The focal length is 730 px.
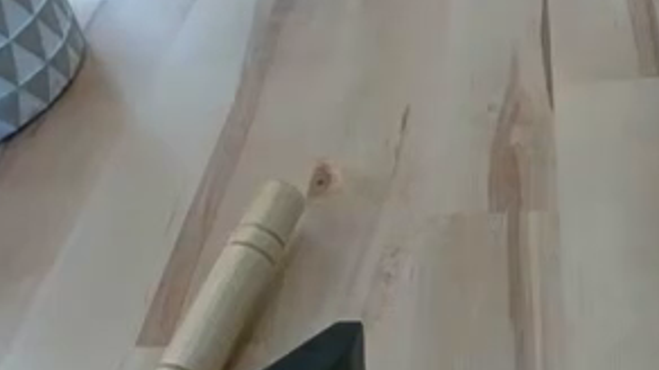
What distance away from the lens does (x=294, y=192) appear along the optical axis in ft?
0.793

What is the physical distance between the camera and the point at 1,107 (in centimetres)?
33.1

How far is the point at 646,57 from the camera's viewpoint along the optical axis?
0.267 metres

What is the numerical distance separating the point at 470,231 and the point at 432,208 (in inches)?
0.69

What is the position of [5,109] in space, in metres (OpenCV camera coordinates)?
(-0.132, -0.031, 0.333)

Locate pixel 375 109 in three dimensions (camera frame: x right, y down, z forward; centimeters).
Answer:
(1.9, -2.9, 28.8)

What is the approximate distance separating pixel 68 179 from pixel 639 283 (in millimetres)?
221

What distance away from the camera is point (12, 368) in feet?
0.801

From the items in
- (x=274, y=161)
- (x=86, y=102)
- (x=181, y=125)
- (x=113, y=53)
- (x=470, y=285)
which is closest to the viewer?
(x=470, y=285)

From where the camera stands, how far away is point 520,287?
0.210m

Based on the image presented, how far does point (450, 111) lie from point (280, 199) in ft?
0.258

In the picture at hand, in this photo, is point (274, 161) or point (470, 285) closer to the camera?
point (470, 285)

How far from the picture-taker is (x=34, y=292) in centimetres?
26.7

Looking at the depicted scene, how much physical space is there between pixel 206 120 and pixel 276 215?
0.091 m

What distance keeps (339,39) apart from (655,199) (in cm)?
16.4

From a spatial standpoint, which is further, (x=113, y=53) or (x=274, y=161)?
(x=113, y=53)

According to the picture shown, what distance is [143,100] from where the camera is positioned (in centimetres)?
33.6

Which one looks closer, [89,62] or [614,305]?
[614,305]

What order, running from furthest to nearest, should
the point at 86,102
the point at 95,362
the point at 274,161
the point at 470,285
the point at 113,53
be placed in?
1. the point at 113,53
2. the point at 86,102
3. the point at 274,161
4. the point at 95,362
5. the point at 470,285

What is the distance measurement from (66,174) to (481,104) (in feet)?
0.546

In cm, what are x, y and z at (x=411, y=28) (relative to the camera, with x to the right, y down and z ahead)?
(3.7, -6.8, 32.2)

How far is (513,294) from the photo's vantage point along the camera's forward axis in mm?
209

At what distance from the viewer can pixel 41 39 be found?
34.2cm
